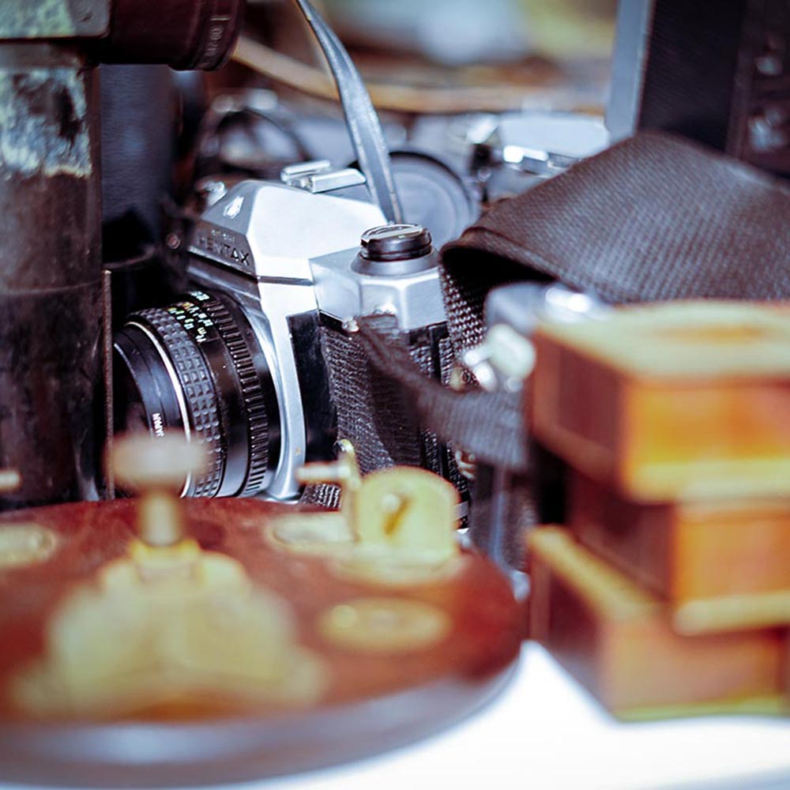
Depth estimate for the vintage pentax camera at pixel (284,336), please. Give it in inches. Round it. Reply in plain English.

From where the picture was taken, the vintage pentax camera at pixel (284,336) is about 21 inches away.

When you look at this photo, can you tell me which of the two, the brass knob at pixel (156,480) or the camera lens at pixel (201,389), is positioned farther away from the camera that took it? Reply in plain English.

Between the camera lens at pixel (201,389) and the brass knob at pixel (156,480), the one that lies farther from the camera is the camera lens.

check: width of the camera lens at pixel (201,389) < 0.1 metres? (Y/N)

Y

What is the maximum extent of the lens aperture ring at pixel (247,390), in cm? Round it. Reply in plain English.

At full length, the lens aperture ring at pixel (247,390) measures close to 6 centimetres.

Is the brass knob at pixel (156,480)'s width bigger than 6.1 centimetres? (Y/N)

N

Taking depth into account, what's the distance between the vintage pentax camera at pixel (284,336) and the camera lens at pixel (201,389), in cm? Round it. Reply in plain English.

Going straight from the vintage pentax camera at pixel (284,336) to the camera lens at pixel (201,389) covers 3 centimetres.

